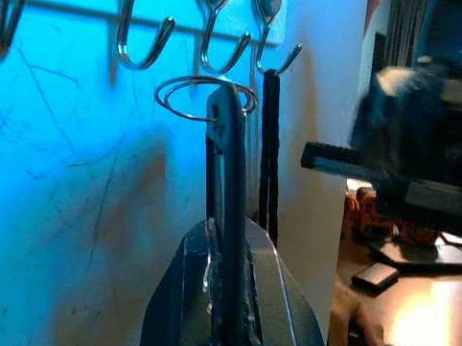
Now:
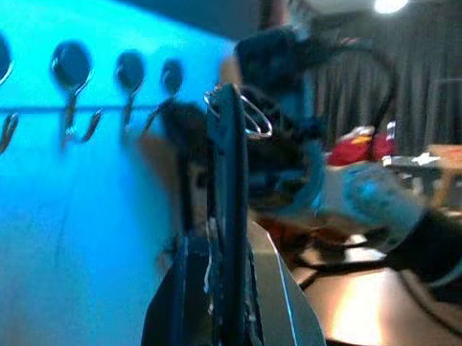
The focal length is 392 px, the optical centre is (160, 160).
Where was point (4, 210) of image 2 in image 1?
[22, 164]
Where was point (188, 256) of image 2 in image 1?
on the gripper
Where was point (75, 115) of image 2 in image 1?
[133, 34]
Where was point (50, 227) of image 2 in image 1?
[91, 195]
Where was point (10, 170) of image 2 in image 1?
[32, 103]
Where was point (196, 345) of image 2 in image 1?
on the gripper
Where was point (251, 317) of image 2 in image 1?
on the gripper
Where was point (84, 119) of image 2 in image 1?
[146, 43]
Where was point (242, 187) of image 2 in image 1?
on the gripper
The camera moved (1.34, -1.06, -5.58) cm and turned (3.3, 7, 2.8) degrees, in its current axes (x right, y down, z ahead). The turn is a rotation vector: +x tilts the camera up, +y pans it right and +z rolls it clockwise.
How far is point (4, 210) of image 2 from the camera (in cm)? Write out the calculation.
Same point in image 1: (22, 164)
Lens distortion: small
Without the rotation = (22, 164) rotated by (-3.3, -7, -2.8) degrees = (-34, 196)
Parallax in x = -34 - 4 = -38 px
Pixels from centre = -34 - 160 = -194 px
Depth = (focal length × move right - pixels from centre × move ahead) / parallax = (392 × 1.34 - (-194) × (-5.58)) / (-38) = (525.28 - 1082.52) / (-38) = -557.24 / (-38) = 14.7 cm
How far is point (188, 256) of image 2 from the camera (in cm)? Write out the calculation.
Same point in image 1: it moves with the camera, so can't triangulate
Depth ≈ 8.5 cm
